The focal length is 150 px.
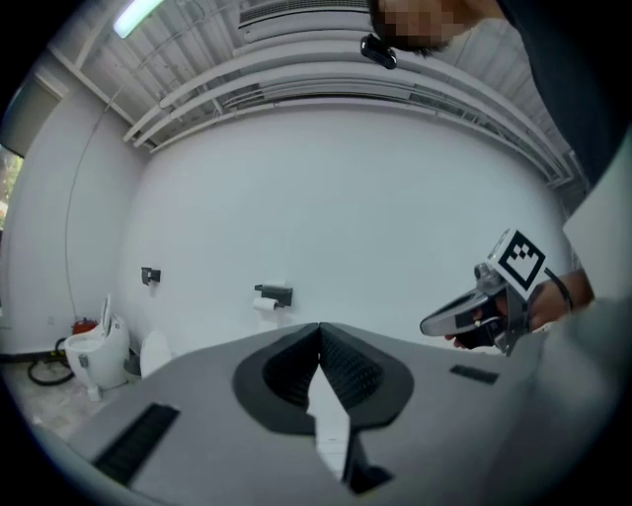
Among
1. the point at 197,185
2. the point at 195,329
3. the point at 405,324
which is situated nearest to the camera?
the point at 405,324

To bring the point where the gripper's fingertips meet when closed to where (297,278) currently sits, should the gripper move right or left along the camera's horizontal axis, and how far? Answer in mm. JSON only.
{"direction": "left", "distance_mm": 103}

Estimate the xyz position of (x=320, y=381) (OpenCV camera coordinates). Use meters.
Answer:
(0.016, 0.511, 0.470)

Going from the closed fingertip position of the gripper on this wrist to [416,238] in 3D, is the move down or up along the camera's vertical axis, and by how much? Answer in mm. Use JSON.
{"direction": "up", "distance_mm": 120}

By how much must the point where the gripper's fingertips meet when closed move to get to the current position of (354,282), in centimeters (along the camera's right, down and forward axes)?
(18.0, 10.3, 61.2)

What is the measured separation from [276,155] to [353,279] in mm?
937

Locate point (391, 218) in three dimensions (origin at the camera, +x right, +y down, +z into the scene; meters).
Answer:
(0.411, -0.175, 0.754)

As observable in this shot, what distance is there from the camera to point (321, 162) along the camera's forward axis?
0.86 m

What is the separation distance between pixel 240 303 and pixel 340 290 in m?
0.56

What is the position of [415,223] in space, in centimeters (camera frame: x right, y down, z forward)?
(55.1, -15.1, 73.5)

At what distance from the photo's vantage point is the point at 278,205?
834 millimetres

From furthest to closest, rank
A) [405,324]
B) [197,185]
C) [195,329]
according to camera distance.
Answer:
[197,185] > [195,329] > [405,324]

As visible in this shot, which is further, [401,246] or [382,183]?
[382,183]

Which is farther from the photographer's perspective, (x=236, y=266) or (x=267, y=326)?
(x=236, y=266)

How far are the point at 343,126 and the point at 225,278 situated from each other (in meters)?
1.31

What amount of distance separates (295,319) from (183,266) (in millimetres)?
878

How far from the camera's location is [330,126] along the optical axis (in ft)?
2.99

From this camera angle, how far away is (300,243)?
2.566ft

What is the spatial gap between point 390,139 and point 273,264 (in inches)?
45.12

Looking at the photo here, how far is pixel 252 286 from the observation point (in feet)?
2.53

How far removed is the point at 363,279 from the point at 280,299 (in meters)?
0.42

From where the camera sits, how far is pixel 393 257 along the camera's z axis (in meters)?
0.72

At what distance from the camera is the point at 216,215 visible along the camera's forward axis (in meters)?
0.87

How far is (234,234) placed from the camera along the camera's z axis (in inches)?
32.80

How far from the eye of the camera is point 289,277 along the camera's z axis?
0.76 metres

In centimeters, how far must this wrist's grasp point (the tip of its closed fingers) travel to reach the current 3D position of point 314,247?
66.5

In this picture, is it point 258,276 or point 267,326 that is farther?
point 258,276
